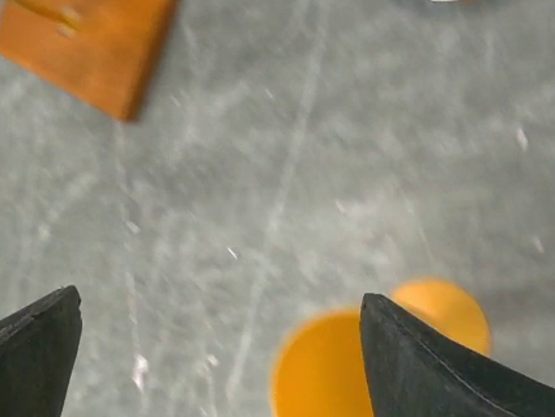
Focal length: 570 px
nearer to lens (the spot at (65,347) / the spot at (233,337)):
The spot at (65,347)
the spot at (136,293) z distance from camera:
20.3 inches
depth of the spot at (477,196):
15.2 inches
